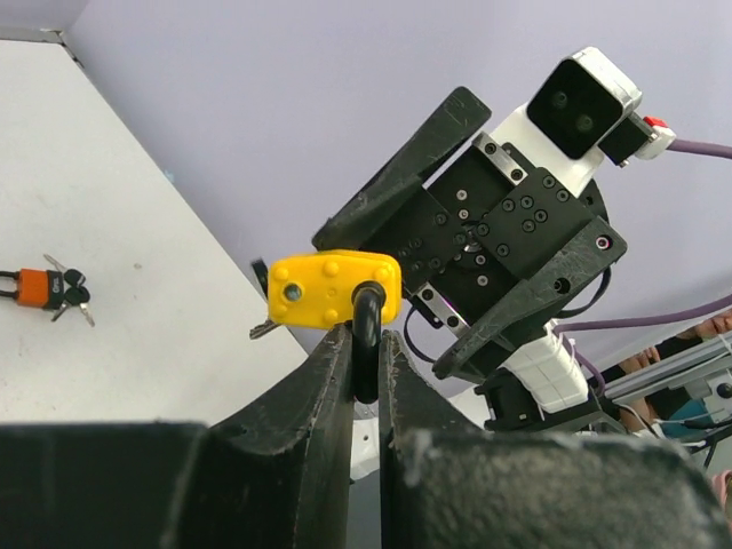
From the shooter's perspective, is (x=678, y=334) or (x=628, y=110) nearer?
(x=628, y=110)

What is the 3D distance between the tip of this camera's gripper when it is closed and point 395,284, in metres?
0.027

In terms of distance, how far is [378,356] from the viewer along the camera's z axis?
0.127 m

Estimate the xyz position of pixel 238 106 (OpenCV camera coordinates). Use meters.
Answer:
(-0.213, -0.281, 0.840)

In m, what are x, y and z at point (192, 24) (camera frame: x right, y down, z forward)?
(-0.280, -0.405, 0.812)

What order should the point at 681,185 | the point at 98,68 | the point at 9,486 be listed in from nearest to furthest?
1. the point at 9,486
2. the point at 681,185
3. the point at 98,68

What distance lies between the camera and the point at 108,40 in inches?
33.97

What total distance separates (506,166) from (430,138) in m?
0.049

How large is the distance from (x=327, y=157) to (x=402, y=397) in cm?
77.8

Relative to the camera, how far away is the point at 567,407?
52.8 centimetres

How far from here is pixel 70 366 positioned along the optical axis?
575 millimetres

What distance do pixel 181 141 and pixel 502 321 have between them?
0.824 meters

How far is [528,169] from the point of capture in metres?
0.260

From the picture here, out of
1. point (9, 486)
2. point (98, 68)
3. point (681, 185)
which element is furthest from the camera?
point (98, 68)

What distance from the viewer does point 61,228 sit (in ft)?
2.165

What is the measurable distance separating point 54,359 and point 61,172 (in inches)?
11.31

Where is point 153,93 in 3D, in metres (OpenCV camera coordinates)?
(-0.367, -0.315, 0.872)

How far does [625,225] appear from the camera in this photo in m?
0.782

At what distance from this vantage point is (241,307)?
0.848 meters

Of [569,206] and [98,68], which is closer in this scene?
[569,206]

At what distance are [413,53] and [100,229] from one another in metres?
0.520

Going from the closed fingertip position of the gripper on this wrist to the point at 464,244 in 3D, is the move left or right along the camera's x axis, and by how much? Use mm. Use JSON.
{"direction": "right", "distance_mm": 52}

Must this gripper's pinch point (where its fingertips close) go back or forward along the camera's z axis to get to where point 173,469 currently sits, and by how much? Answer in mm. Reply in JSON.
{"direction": "back", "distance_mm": 116}

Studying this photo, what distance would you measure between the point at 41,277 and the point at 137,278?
14.2 cm

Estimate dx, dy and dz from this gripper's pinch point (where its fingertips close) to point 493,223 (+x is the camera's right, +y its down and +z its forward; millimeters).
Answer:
(65, -45, 105)

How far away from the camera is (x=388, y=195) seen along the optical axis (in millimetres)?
217

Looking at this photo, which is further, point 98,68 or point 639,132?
point 98,68
